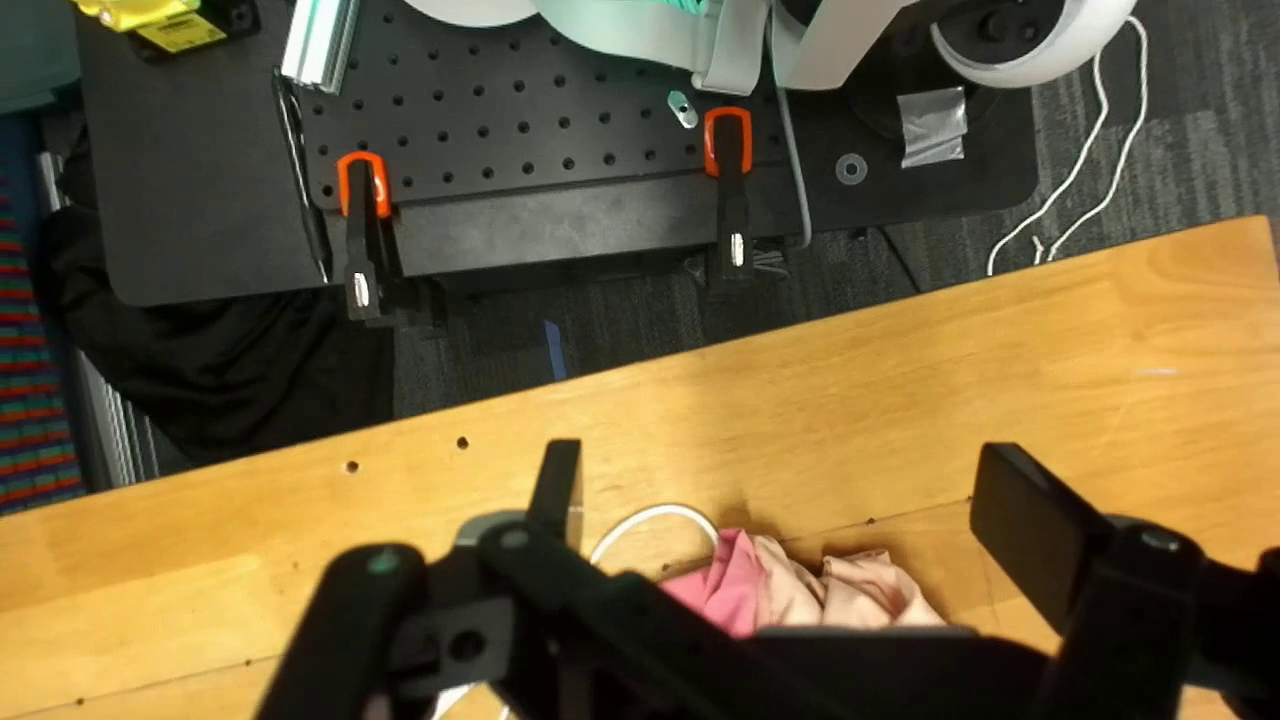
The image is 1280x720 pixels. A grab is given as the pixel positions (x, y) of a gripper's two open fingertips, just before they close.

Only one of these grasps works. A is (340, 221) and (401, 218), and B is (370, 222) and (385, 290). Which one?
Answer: A

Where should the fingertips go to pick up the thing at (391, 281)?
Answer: [[314, 220], [425, 236]]

